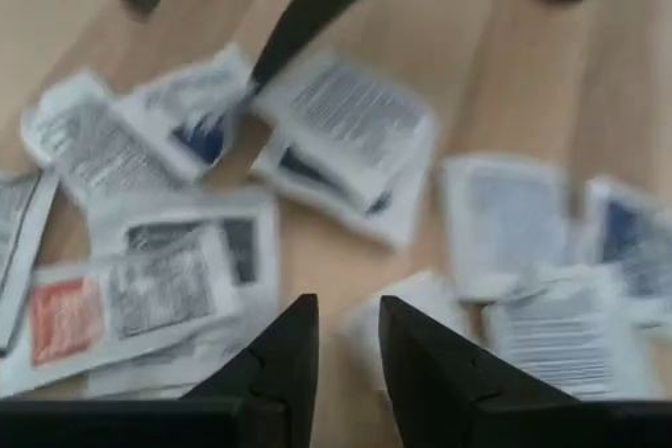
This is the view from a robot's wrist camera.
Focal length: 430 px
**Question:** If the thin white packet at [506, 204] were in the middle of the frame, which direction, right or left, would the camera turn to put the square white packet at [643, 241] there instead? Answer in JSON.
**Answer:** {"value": "right"}

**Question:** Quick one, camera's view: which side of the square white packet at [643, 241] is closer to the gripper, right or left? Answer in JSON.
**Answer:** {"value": "left"}

